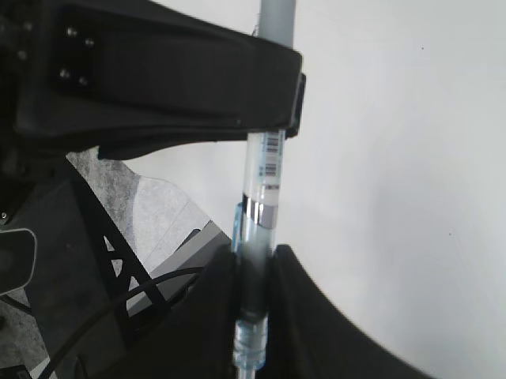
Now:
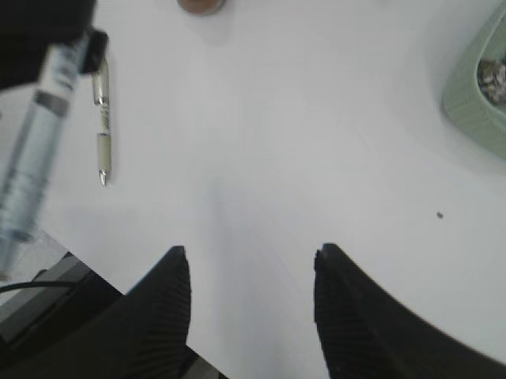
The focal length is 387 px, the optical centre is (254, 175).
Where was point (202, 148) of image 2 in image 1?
[377, 130]
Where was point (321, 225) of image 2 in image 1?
out of view
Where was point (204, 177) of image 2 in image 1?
[377, 166]
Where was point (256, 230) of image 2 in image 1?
[443, 238]
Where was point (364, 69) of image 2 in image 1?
out of view
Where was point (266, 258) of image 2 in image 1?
[456, 274]
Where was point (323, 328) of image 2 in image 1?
on the gripper
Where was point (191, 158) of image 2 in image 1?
[362, 143]
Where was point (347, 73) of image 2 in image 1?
out of view
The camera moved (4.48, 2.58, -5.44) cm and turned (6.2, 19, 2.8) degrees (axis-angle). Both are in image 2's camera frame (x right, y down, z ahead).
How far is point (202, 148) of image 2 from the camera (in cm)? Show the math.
Same point in image 1: (377, 130)
Lens distortion: small
Corrected for the turn = (377, 130) rotated by (-6.2, -19, -2.8) degrees = (243, 171)
Parallax in x = 243 - 202 = 41 px
Pixels from centre = 243 - 254 = -11 px
Depth = (focal length · move right - pixels from centre · move ahead) / parallax = (387 · 4.48 - (-11) · (-5.44)) / 41 = (1733.76 - 59.84) / 41 = 1673.92 / 41 = 40.8 cm
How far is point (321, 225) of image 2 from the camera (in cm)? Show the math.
Same point in image 1: out of view, so can't triangulate
Estimated depth ≈ 39.8 cm
